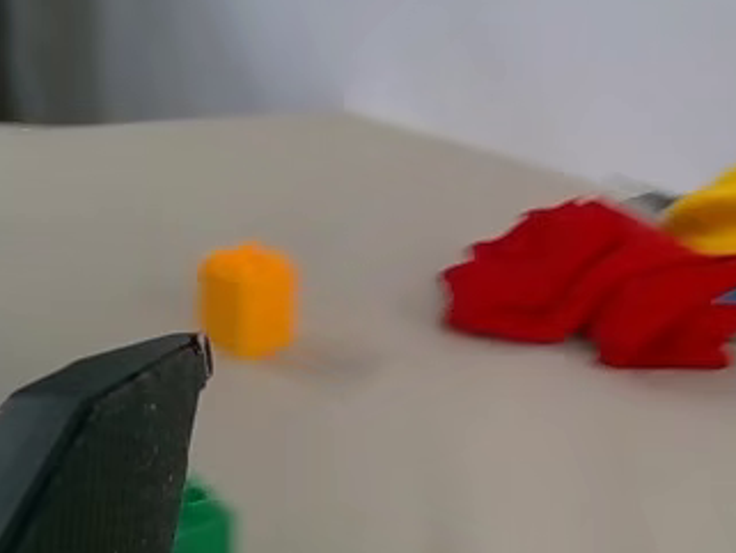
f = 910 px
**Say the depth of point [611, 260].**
About 0.443 meters

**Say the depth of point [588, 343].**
About 0.445 meters

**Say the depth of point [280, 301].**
About 0.412 meters

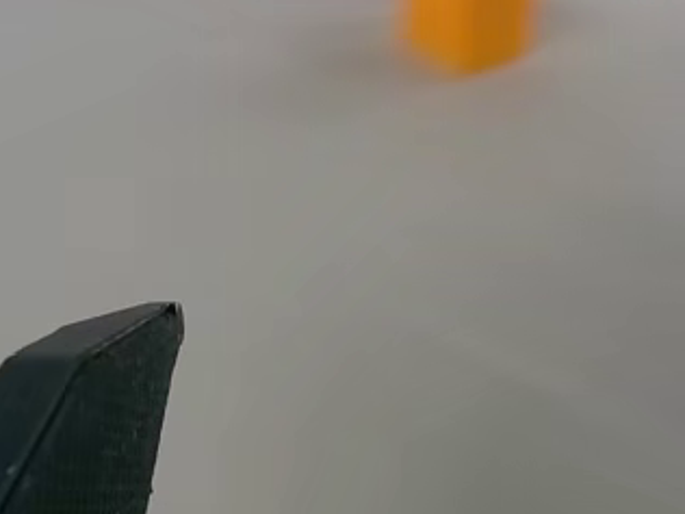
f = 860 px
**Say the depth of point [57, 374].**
About 0.074 meters

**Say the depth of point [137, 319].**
About 0.092 meters

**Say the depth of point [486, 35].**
About 0.260 meters

